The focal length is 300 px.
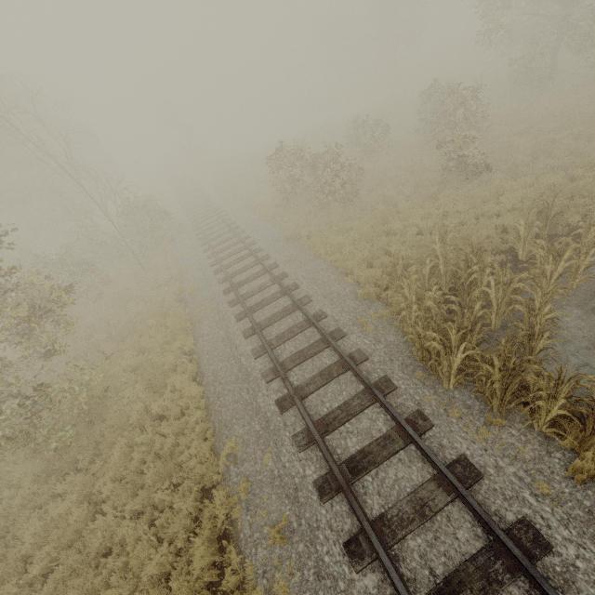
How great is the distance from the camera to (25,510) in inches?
294

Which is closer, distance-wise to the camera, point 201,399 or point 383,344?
point 383,344

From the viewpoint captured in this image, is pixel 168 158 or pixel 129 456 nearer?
pixel 129 456

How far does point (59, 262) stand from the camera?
15.1 meters

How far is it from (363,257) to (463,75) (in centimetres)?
3279

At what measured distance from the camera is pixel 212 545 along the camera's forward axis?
5.78 metres

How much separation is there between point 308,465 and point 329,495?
27.8 inches

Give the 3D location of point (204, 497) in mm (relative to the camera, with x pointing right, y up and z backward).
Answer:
(-2076, -4496, -6676)

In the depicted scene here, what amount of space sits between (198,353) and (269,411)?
13.4 ft

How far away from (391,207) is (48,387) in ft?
45.4

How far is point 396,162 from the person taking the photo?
1706 centimetres

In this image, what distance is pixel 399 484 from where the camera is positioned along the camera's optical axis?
510 centimetres

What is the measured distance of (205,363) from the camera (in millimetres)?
9383

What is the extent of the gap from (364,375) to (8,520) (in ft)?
32.3

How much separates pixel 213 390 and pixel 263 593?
4598 millimetres

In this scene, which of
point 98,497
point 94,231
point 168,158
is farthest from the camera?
point 168,158

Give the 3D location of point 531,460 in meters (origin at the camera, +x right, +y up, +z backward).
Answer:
(3.85, -2.69, -4.90)

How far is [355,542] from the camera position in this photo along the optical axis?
15.3ft

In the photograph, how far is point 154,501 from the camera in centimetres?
691

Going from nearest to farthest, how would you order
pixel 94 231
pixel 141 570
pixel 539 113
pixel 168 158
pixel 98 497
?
pixel 141 570, pixel 98 497, pixel 539 113, pixel 94 231, pixel 168 158

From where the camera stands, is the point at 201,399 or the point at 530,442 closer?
the point at 530,442
